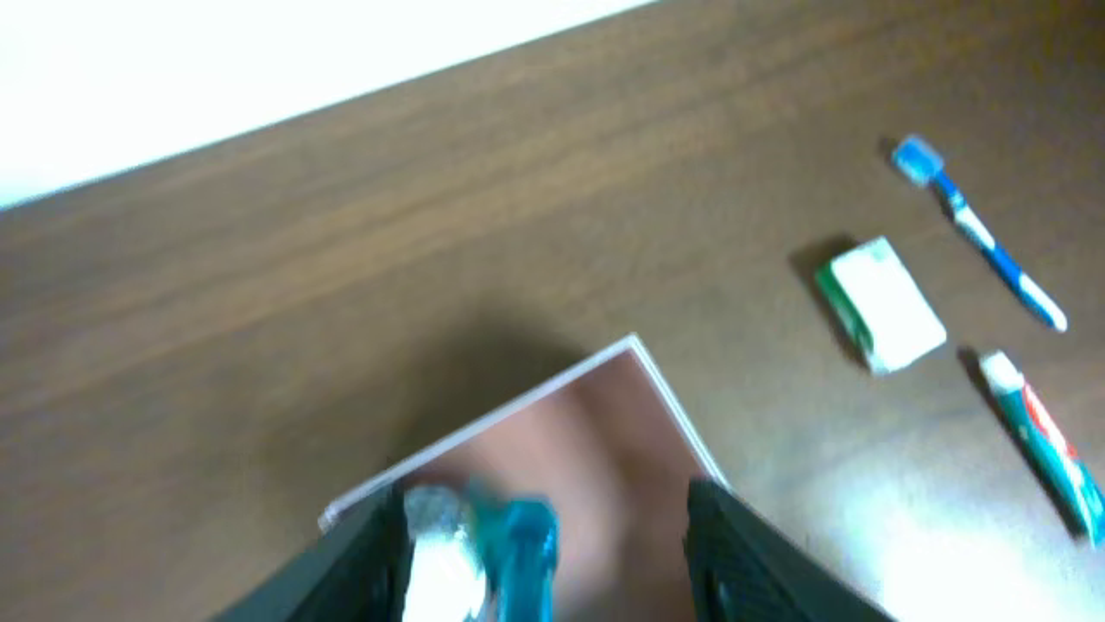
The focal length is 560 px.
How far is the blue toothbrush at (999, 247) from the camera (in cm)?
43.7
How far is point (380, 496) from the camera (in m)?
0.086
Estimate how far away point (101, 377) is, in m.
0.380
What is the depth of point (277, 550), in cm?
36.2
